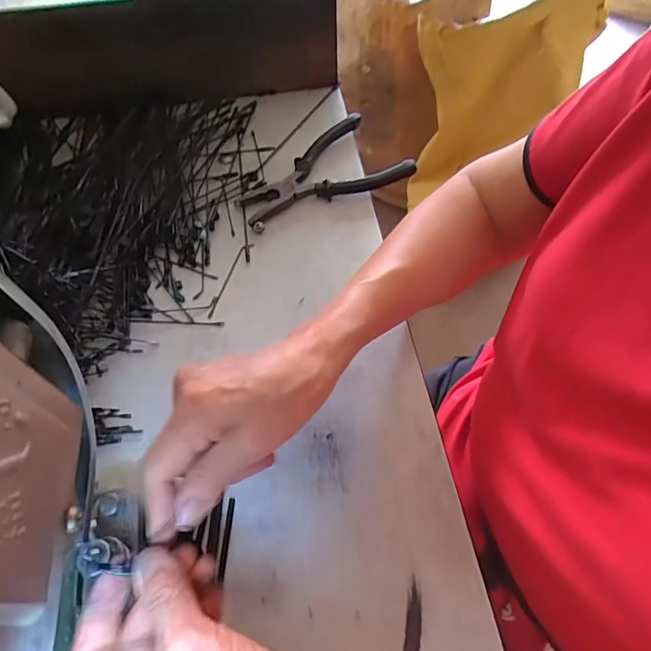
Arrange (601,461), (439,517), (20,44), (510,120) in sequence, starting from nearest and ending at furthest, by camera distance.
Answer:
(601,461) < (439,517) < (20,44) < (510,120)

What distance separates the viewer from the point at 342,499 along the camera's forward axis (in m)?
0.319

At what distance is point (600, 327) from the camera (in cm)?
24.3

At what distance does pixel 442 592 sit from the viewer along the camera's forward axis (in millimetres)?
289

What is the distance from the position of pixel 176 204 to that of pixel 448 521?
357 millimetres

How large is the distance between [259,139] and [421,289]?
303mm

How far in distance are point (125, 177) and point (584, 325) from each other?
1.379ft

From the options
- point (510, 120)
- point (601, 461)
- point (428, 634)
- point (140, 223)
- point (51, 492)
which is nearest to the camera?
point (51, 492)

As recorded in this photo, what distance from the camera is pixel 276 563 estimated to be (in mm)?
301

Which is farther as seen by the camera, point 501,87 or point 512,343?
point 501,87

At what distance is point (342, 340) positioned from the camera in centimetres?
27.4

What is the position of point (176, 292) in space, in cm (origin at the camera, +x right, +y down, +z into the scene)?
(-13.0, -2.9, 41.1)

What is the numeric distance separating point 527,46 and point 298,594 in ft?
3.274

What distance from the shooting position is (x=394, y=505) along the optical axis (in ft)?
1.045

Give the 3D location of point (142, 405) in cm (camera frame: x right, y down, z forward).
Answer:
(-13.9, 6.0, 35.7)

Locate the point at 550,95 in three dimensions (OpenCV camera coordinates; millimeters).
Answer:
(479, -490, 1001)

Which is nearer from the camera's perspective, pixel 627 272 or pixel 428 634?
pixel 627 272

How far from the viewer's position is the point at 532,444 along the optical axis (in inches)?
11.32

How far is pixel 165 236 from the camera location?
1.401 ft

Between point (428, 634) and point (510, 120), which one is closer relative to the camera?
point (428, 634)

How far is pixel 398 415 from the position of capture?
35.3 centimetres

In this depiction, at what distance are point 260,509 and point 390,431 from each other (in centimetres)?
10.6

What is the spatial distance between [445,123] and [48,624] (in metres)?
1.119
